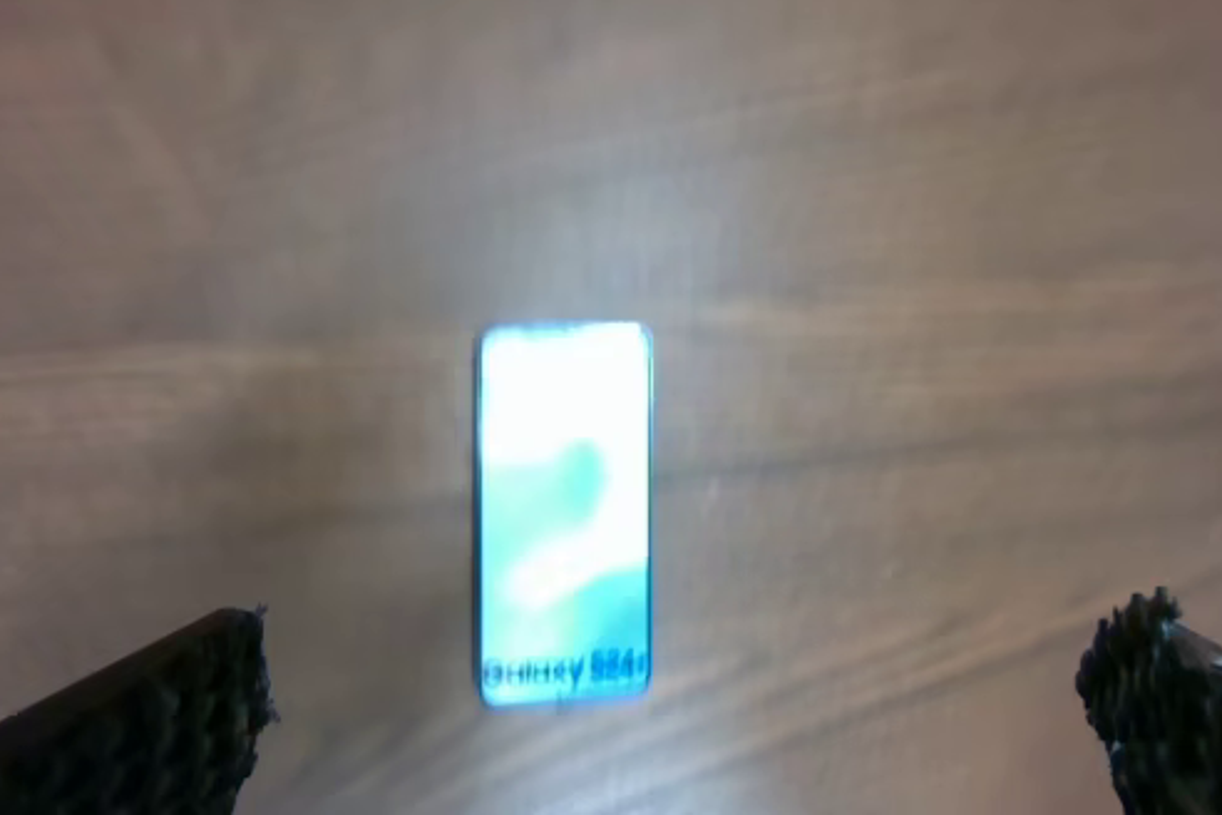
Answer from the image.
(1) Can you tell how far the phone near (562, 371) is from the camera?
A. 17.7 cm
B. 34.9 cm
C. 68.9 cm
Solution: B
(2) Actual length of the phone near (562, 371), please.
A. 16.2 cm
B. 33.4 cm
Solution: A
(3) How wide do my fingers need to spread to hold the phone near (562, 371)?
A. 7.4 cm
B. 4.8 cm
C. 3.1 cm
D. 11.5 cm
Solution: A
